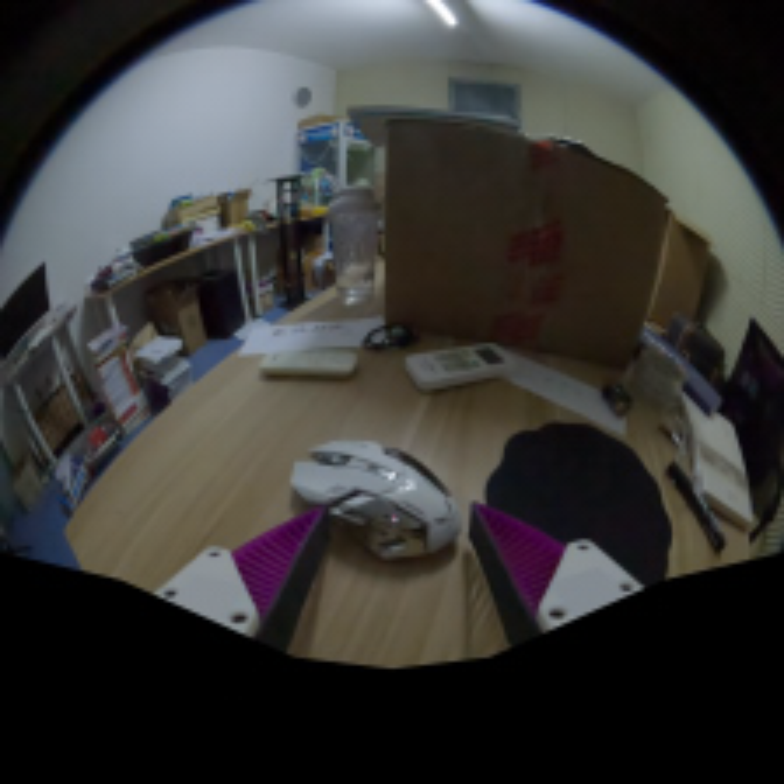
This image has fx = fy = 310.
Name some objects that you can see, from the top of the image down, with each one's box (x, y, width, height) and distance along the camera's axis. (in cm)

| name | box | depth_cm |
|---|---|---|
| cardboard box | [385, 119, 283, 249] | 33.6 |
| clear plastic bottle | [329, 186, 49, 118] | 44.5 |
| cardboard box | [217, 189, 35, 39] | 182.0 |
| cardboard box | [175, 196, 45, 28] | 156.0 |
| cardboard box | [147, 280, 59, 74] | 156.8 |
| white paper sheet | [238, 318, 144, 39] | 44.2 |
| white remote control | [406, 343, 102, 49] | 35.7 |
| white remote control | [259, 350, 98, 28] | 35.9 |
| white paper sheet | [504, 350, 122, 88] | 37.4 |
| black mouse pad | [486, 424, 186, 160] | 23.0 |
| white computer mouse | [290, 441, 172, 119] | 16.7 |

